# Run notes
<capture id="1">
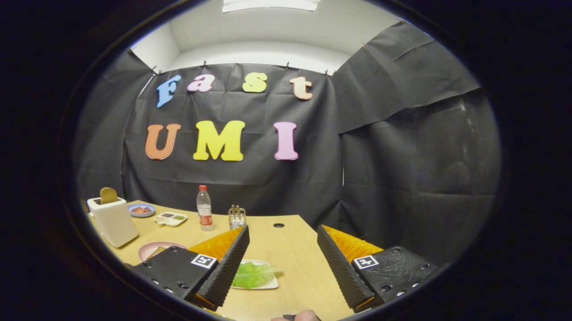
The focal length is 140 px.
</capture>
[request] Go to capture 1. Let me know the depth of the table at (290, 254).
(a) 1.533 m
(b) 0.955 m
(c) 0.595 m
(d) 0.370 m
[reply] d
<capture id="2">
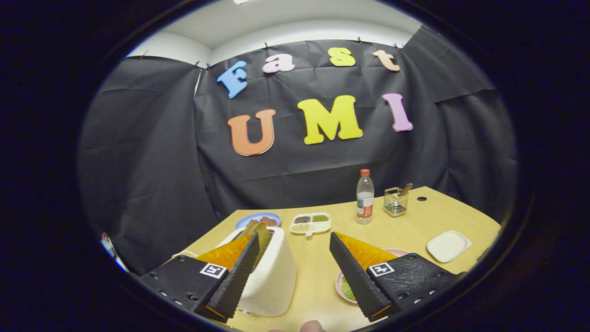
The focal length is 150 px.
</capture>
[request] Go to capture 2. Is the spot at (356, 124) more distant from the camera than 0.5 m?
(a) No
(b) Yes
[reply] b
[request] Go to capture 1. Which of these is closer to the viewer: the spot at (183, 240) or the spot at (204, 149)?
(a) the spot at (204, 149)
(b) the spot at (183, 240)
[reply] b
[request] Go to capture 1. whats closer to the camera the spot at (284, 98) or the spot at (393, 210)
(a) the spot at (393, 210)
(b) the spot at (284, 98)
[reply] a
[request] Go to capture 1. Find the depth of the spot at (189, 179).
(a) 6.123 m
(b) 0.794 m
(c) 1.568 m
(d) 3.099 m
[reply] b
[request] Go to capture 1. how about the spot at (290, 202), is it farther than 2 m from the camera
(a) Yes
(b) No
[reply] b
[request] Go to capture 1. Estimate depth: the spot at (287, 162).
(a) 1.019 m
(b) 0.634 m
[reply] a
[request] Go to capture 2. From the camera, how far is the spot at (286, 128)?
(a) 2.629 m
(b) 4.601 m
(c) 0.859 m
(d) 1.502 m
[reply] c
